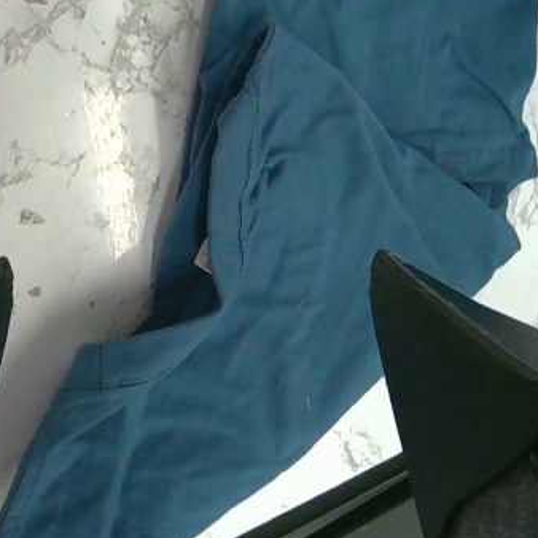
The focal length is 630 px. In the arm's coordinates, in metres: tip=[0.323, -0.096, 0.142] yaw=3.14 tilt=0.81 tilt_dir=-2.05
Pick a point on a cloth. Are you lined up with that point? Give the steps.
Cloth: at (368, 62)
Going straight down, the gripper lands at: (57, 186)
Gap right in the picture ~ 0.156 m
Gap up in the picture ~ 0.052 m
Picture right, in the arm's axes = (cos(yaw), sin(yaw)) = (cos(3.14), sin(3.14)) = (-1.000, 0.002)
Picture up, in the arm's axes = (-sin(yaw), cos(yaw)) = (-0.002, -1.000)
Move = gap right * picture right + gap up * picture up = 0.156 * (-1.000, 0.002) + 0.052 * (-0.002, -1.000) = (-0.156, -0.052) m
New position = tip + move = (0.323, -0.096) + (-0.156, -0.052) = (0.167, -0.148) m
Length of the move = sqrt((-0.156)**2 + (-0.052)**2) = 0.164 m
Lined up (within 0.02 m)? 0.164 >= 0.02, so no
